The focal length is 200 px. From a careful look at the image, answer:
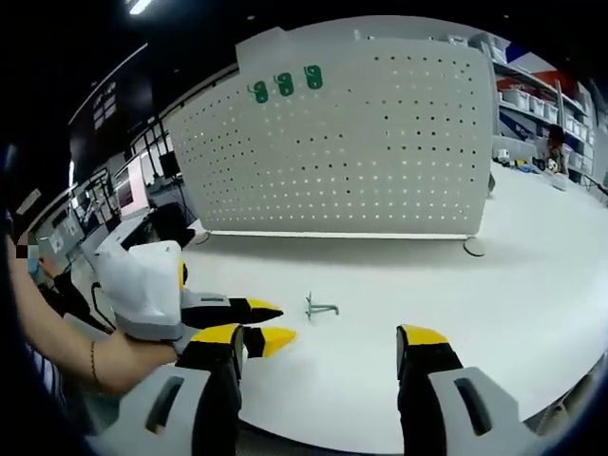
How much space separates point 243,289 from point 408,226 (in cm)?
32.9

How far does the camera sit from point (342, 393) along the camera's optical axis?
0.546 ft

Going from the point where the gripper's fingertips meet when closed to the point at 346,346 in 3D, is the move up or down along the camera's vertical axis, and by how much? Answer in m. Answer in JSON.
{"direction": "down", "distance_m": 0.084}

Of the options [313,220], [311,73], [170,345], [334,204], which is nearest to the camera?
[170,345]

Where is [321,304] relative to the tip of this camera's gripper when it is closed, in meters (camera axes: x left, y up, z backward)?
(0.003, -0.049, -0.156)

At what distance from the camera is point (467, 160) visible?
25.1 cm

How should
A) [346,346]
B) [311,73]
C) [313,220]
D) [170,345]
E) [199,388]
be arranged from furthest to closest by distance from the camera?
[313,220], [311,73], [346,346], [170,345], [199,388]

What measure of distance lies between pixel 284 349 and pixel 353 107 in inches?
14.39

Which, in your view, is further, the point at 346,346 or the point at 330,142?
the point at 330,142

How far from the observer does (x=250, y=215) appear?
46.1 cm

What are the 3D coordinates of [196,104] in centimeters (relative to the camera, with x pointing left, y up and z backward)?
(27.3, 29.5, -32.5)

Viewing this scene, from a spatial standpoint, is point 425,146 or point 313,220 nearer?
point 425,146

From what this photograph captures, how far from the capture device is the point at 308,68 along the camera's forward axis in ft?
0.808

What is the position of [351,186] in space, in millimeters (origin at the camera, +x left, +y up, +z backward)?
(-63, 84, -351)

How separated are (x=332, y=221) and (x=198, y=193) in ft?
1.233

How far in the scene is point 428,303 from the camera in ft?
0.791

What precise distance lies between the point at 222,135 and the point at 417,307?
0.476 m

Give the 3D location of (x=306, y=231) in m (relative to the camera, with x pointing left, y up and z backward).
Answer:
(0.021, 0.005, -0.439)

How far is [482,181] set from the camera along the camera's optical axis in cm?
25.9

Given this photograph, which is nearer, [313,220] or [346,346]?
[346,346]

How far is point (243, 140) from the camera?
1.162 feet

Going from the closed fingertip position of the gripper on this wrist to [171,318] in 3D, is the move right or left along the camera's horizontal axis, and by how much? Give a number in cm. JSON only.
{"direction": "left", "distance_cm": 11.6}

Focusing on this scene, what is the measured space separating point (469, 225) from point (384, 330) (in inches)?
10.65

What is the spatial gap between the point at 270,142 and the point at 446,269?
387mm

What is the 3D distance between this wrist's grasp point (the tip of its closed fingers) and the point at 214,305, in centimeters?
13.4

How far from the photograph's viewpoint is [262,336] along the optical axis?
172 mm

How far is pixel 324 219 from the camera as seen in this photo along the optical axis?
408mm
